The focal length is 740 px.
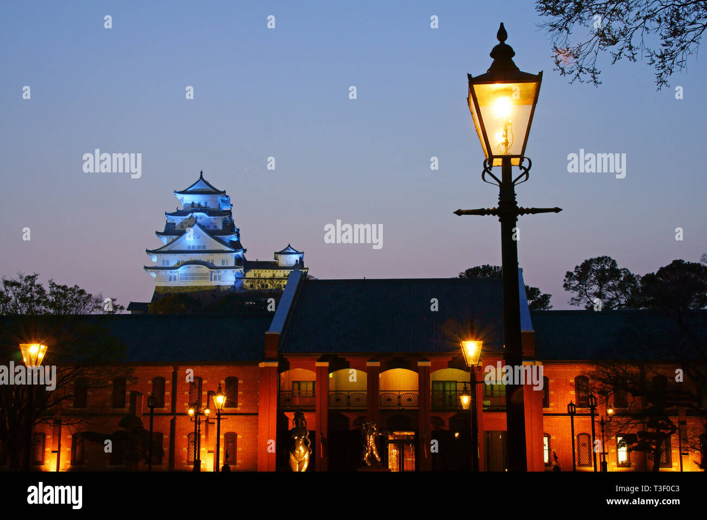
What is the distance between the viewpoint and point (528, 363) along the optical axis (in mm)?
41094

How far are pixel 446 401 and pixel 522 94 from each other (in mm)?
38647

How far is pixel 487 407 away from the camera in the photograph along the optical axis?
4253 centimetres

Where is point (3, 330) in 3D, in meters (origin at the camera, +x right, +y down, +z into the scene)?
(-18.63, 3.75, 39.66)

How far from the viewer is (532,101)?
6.93 metres

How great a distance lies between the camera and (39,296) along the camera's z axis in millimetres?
41156

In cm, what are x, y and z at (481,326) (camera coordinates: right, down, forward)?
(783, 409, 4575)

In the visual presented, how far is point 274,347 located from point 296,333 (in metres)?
2.51

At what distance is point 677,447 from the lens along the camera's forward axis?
4244 centimetres

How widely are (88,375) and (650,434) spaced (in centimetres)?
3191

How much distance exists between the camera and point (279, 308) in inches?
1848

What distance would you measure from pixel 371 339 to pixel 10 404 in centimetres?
2017

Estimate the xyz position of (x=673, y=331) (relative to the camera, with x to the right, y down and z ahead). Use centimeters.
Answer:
(1869, 418, 4356)

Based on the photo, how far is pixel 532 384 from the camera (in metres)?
41.6

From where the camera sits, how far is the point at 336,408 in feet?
144

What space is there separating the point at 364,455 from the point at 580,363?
17242 mm

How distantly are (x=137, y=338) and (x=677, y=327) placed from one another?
34.4 metres

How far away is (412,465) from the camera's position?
42.6 m
